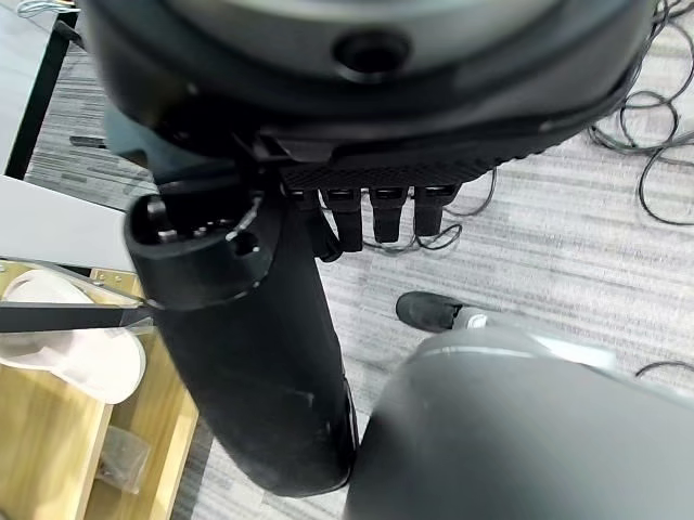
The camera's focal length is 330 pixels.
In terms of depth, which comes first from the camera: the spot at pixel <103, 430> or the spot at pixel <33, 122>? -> The spot at pixel <103, 430>
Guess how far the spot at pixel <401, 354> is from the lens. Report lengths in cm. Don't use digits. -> Sixty centimetres
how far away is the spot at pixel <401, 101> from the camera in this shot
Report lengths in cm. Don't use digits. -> Five centimetres
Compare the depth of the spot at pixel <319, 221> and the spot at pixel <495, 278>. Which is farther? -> The spot at pixel <495, 278>
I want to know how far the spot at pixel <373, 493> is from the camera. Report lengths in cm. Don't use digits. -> Nine centimetres
